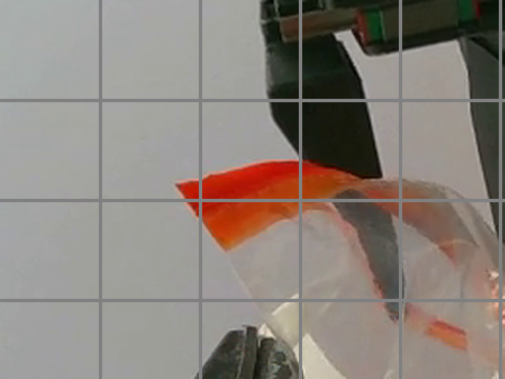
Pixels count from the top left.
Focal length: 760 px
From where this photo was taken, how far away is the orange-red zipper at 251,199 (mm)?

191 mm.

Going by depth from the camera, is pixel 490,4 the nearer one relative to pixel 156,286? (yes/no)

Yes.

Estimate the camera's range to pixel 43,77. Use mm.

630 mm.

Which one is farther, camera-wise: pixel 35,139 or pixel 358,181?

Pixel 35,139.

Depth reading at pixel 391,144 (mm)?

646 mm.

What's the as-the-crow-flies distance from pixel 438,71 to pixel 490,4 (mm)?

477 mm.

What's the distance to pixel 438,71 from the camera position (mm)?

657 mm.

